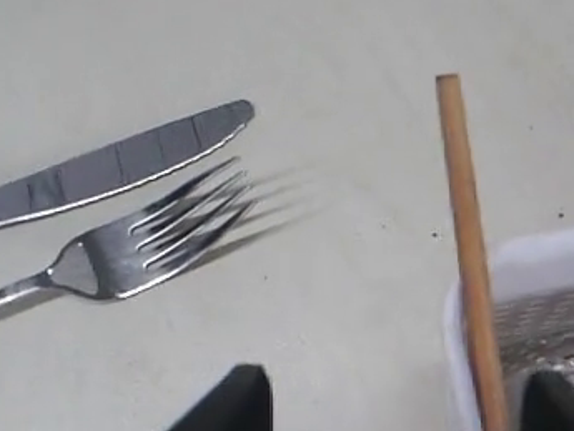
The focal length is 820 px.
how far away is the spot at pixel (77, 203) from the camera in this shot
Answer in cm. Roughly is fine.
28 cm.
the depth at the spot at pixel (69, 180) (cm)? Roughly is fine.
28 cm.
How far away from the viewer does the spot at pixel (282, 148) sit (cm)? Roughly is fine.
28 cm.
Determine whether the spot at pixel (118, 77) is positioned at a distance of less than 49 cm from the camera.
Yes.
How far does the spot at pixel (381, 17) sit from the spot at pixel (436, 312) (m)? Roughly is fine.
0.11 m.
